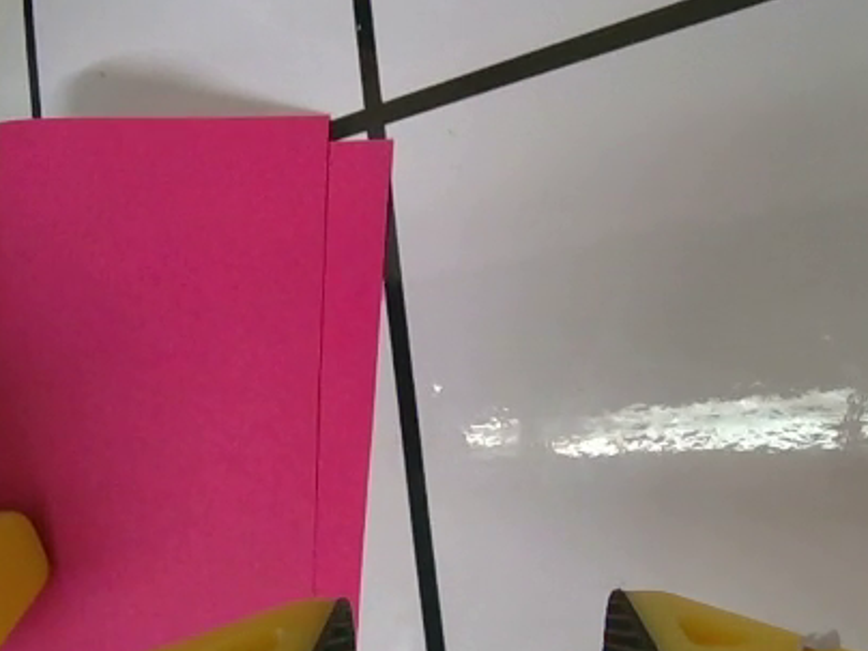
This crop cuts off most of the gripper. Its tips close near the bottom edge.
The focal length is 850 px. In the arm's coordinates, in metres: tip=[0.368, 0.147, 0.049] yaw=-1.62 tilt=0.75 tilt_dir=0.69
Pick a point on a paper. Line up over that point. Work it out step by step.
Paper: at (151, 383)
Going straight down, the gripper lands at: (616, 570)
Offset right in the picture: about -0.092 m
Offset up in the picture: about 0.029 m
Picture right, in the arm's axes = (cos(yaw), sin(yaw)) = (cos(-1.62), sin(-1.62)) = (-0.049, -0.999)
Picture up, in the arm's axes = (-sin(yaw), cos(yaw)) = (0.999, -0.049)
Move = offset right * picture right + offset up * picture up = -0.092 * (-0.049, -0.999) + 0.029 * (0.999, -0.049) = (0.033, 0.090) m
New position = tip + move = (0.368, 0.147) + (0.033, 0.090) = (0.401, 0.237) m
Distance to move = sqrt(0.033^2 + 0.090^2) = 0.096 m
Lined up already (within 0.02 m)? 0.096 >= 0.02, so no
